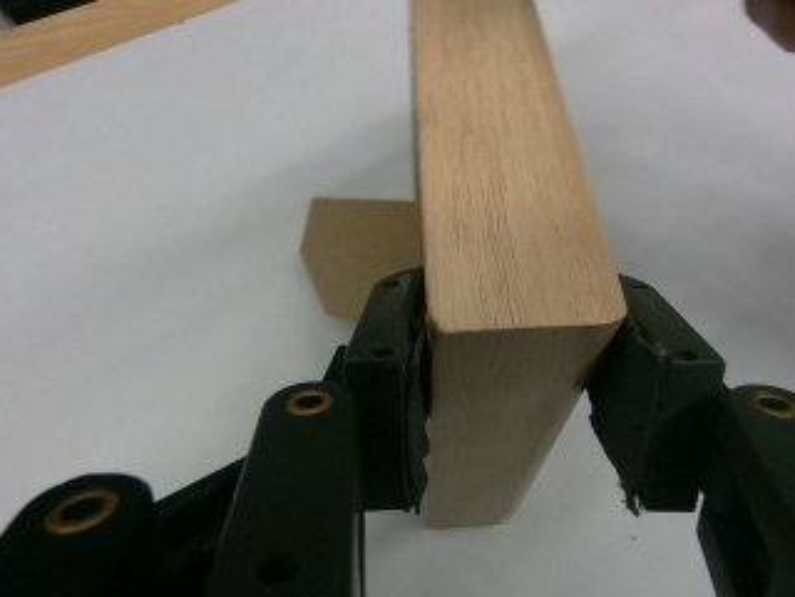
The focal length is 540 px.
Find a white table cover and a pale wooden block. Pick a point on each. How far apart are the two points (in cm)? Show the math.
White table cover: at (120, 225), depth: about 23.3 cm
Pale wooden block: at (498, 197), depth: about 7.7 cm
Difference in the image plane: about 15.4 cm
Depth difference = 23.3 - 7.7 = 15.6 cm
Total distance = sqrt(difference in the image plane^2 + depth difference^2) = sqrt(15.4^2 + 15.6^2) = 21.9 cm
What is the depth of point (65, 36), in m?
0.34
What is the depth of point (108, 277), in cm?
21.8
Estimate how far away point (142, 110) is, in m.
0.28
